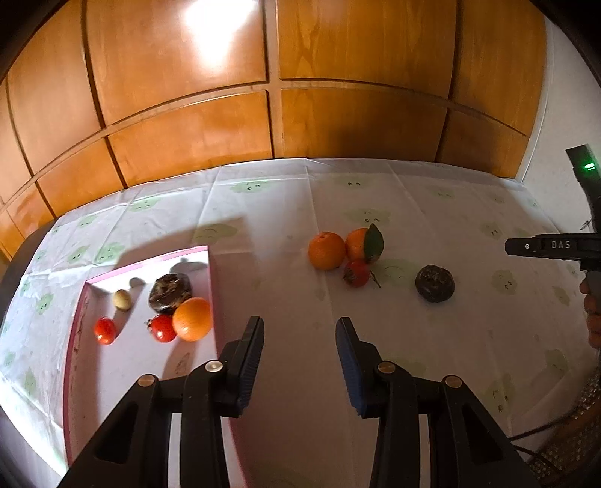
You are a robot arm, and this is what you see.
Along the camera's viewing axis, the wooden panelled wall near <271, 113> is 37.1 centimeters out.
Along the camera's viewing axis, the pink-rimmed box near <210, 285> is 19.0 centimeters out.
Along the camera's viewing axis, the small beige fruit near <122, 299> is 19.3 centimeters out.
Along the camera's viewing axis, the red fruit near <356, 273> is 21.5 centimeters out.
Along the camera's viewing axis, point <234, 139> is 39.7 centimeters out.
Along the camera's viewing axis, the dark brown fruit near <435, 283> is 20.5 centimeters out.
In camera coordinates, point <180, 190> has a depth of 36.5 centimeters.
